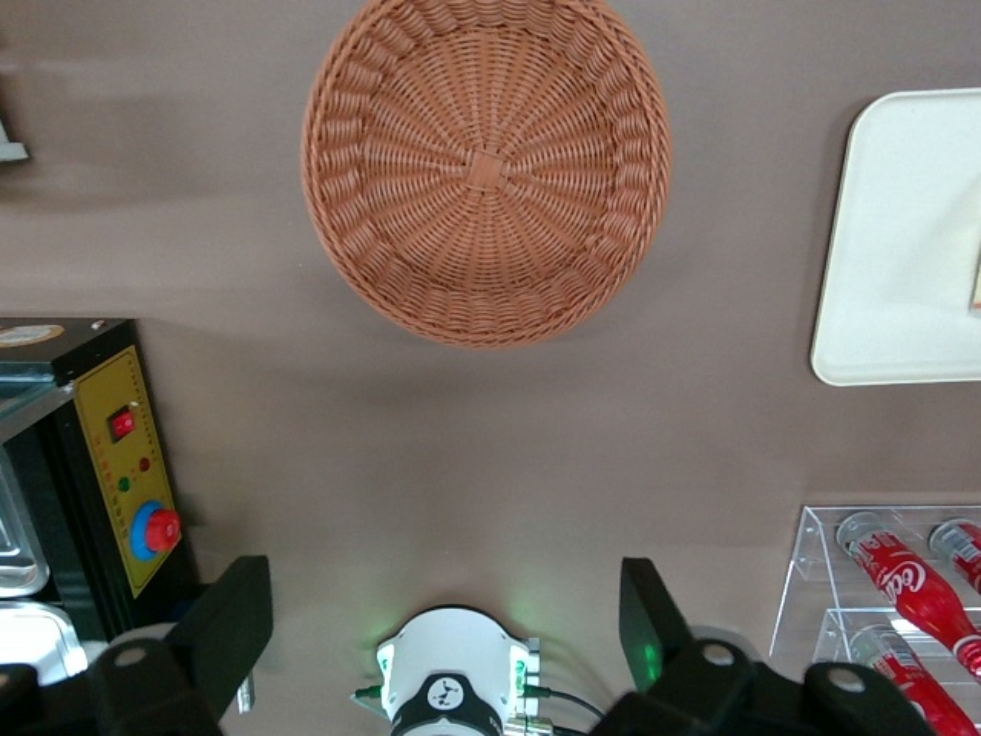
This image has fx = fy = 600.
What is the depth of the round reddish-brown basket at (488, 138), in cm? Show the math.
Actual size ~ 28.9 cm
Edges: (304, 174), (669, 174)
Apparent size = 669 - 304 = 365 px
Depth = focal length * actual size / apparent size = 600 * 28.9 / 365 = 47.5 cm
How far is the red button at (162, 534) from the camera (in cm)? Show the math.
Actual size ~ 4.1 cm
Edges: (162, 509), (162, 551)
Apparent size = 551 - 509 = 42 px
Depth = focal length * actual size / apparent size = 600 * 4.1 / 42 = 58.6 cm
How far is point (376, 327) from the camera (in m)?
0.581
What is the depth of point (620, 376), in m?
0.599
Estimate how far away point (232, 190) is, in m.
0.532
